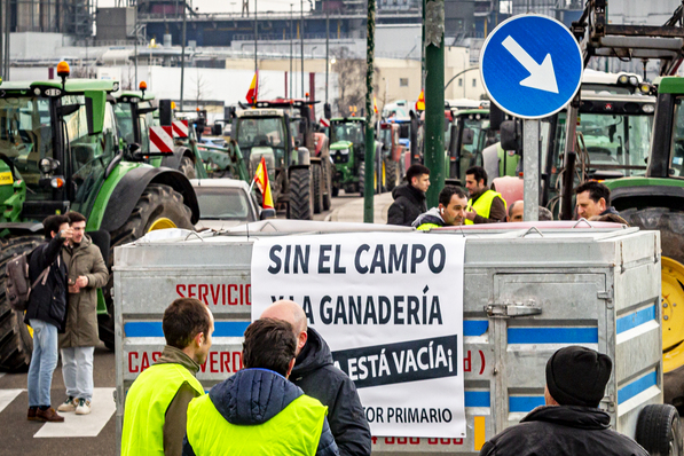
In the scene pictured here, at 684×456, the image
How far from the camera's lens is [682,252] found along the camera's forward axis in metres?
11.0

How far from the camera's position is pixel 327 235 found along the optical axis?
6.86m

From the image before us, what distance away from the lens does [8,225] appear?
14753 mm

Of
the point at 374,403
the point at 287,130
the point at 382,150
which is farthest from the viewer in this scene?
the point at 382,150

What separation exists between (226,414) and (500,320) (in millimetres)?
1990

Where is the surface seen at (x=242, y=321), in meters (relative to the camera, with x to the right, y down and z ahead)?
(-0.50, 0.47, 6.80)

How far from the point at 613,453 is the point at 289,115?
29.5 meters

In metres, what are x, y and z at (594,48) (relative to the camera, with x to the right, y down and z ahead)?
(2.46, -1.75, 13.03)

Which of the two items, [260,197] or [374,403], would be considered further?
[260,197]

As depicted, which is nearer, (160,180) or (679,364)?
(679,364)

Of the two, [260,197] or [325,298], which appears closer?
[325,298]

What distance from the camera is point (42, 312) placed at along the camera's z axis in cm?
1178

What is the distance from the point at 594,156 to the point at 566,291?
9.00m

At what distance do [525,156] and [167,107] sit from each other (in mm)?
10639

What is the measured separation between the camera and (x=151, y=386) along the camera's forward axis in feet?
17.9

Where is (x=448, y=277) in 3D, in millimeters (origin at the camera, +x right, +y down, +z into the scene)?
(512, 239, 6464)

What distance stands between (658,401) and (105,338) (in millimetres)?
10133

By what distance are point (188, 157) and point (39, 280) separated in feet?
37.5

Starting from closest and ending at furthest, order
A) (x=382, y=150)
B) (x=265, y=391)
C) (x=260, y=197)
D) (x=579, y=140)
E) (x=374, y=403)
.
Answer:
1. (x=265, y=391)
2. (x=374, y=403)
3. (x=579, y=140)
4. (x=260, y=197)
5. (x=382, y=150)

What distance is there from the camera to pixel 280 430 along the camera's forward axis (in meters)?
4.85

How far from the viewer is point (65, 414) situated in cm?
1239

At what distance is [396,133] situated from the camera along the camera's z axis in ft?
177

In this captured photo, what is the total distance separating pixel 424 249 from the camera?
21.4 feet
